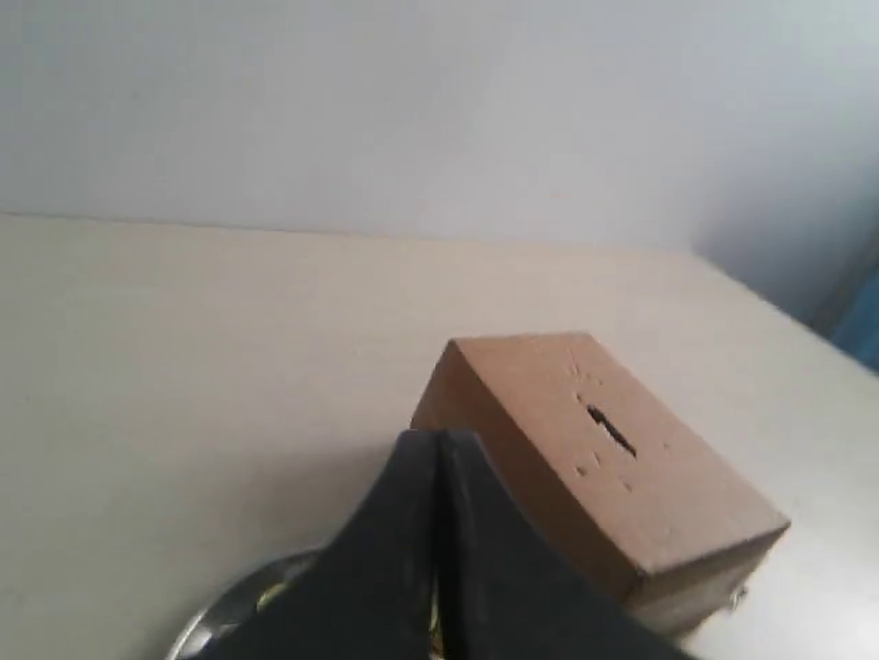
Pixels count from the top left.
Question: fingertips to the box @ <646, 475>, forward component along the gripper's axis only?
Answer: 22.6 centimeters

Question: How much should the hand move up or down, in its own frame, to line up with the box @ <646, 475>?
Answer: down: 15.7 centimeters

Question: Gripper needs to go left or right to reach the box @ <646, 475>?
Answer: right

